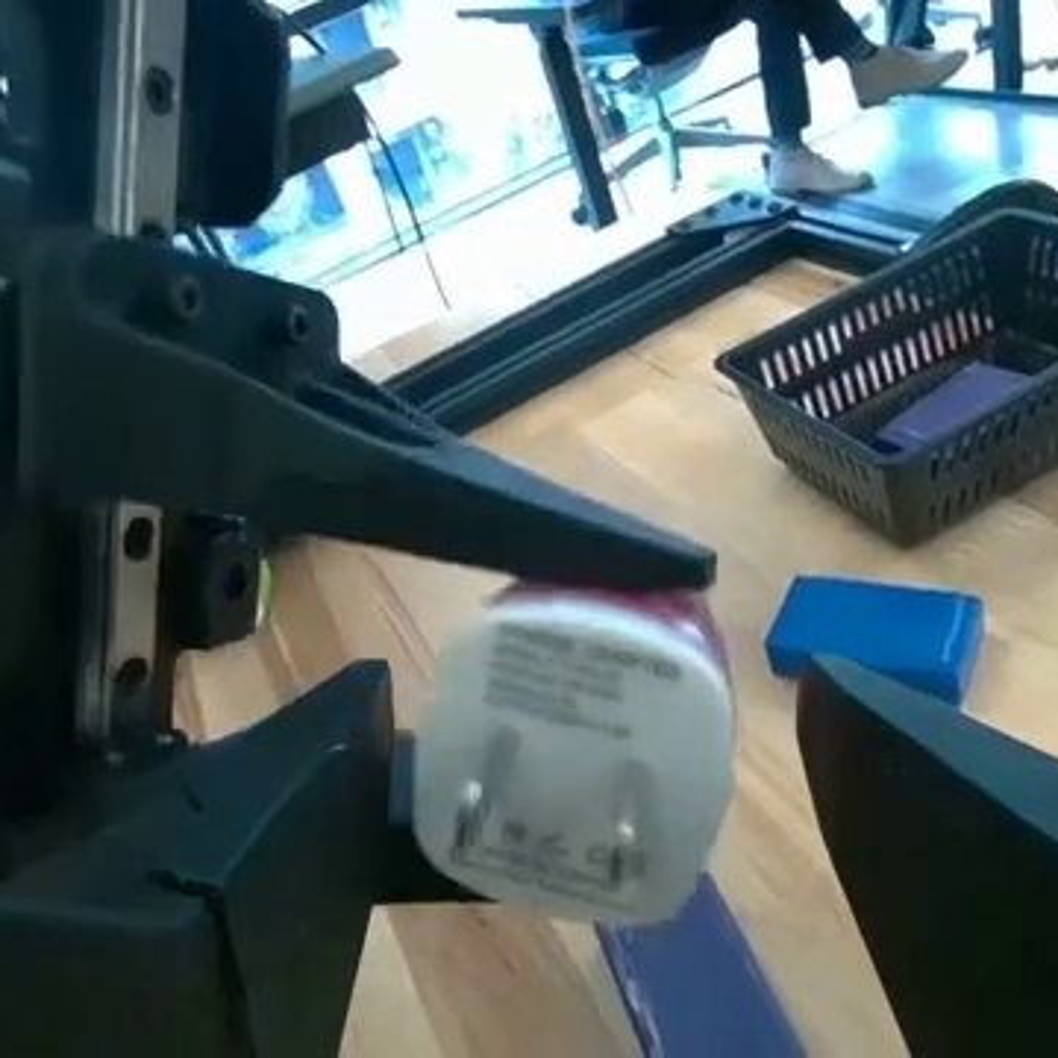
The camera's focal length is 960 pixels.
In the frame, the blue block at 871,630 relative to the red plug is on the right.
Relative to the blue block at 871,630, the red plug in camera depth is closer.
